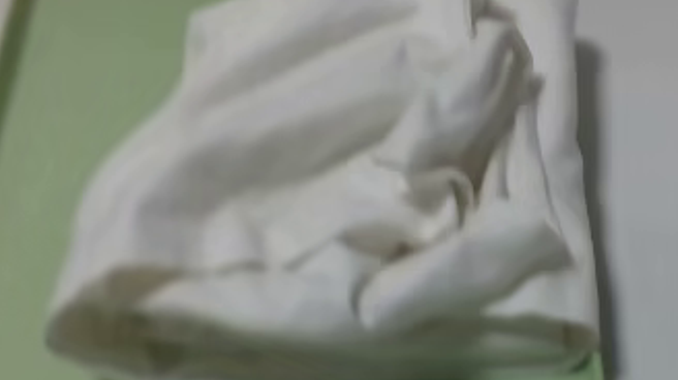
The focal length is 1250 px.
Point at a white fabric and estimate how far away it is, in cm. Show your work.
Location: (348, 201)
Edges: (87, 189), (580, 154)
Span in the image = √((580 − 87)² + (189 − 154)²) = 494 px
True span ≈ 18.8 cm
Distance = focal length × true span / span in the image = 1250 × 18.8 / 494 = 47.6 cm
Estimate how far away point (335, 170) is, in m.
0.48
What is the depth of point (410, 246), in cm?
45.7
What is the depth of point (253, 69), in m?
0.49
